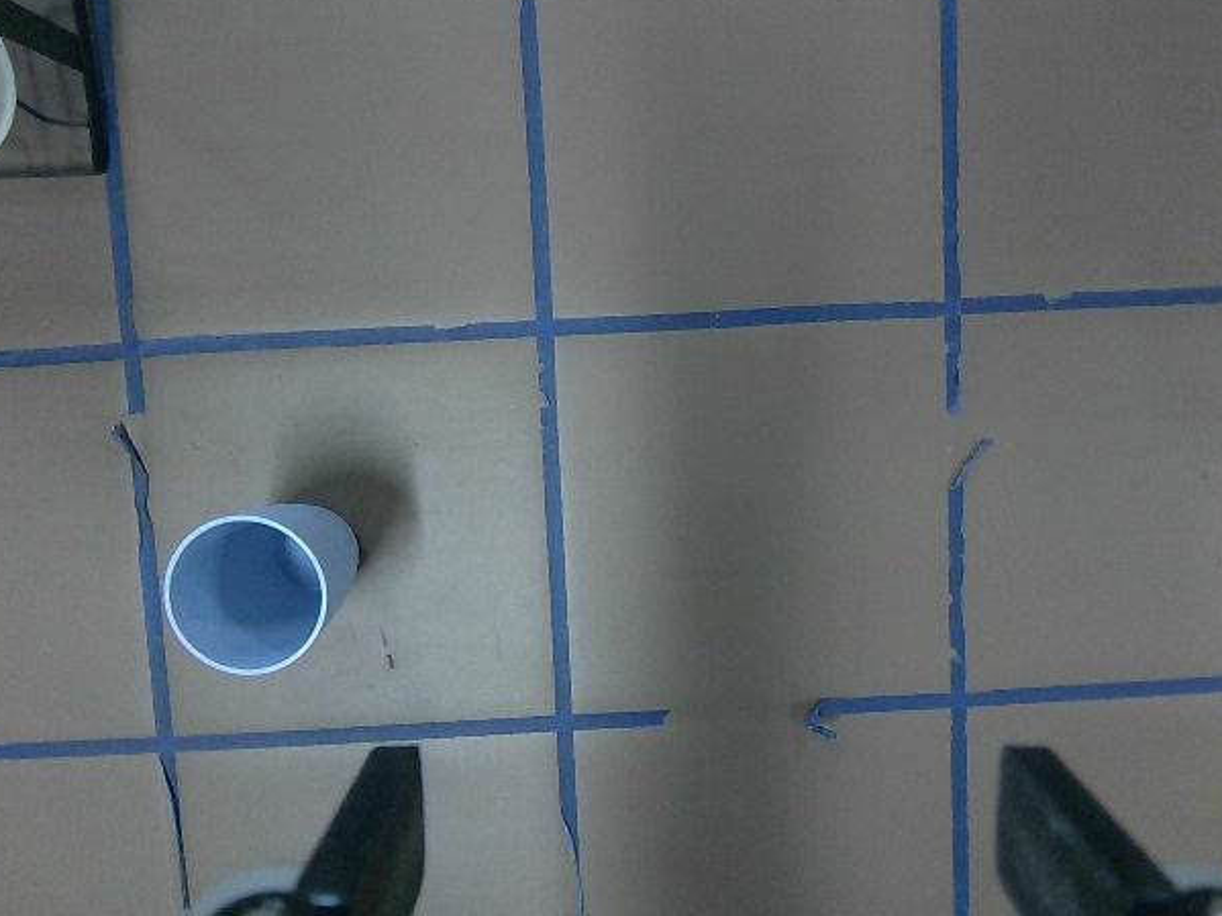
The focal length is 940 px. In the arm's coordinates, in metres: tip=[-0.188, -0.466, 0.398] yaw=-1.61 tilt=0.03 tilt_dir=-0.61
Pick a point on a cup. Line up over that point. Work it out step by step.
Cup: pixel (253, 584)
Spot straight below the gripper: (639, 473)
Gap right in the picture ≈ -0.222 m
Gap up in the picture ≈ -0.058 m
Picture right, in the arm's axes = (cos(yaw), sin(yaw)) = (cos(-1.61), sin(-1.61)) = (-0.039, -0.999)
Picture up, in the arm's axes = (-sin(yaw), cos(yaw)) = (0.999, -0.039)
Move = gap right × picture right + gap up × picture up = -0.222 × (-0.039, -0.999) + (-0.058) × (0.999, -0.039) = (-0.049, 0.224) m
Target = tip + move = (-0.188, -0.466) + (-0.049, 0.224) = (-0.237, -0.242) m
Distance to move = √((-0.049)² + 0.224²) = 0.229 m
Already lined up (within 0.02 m)? 0.229 ≥ 0.02, so no
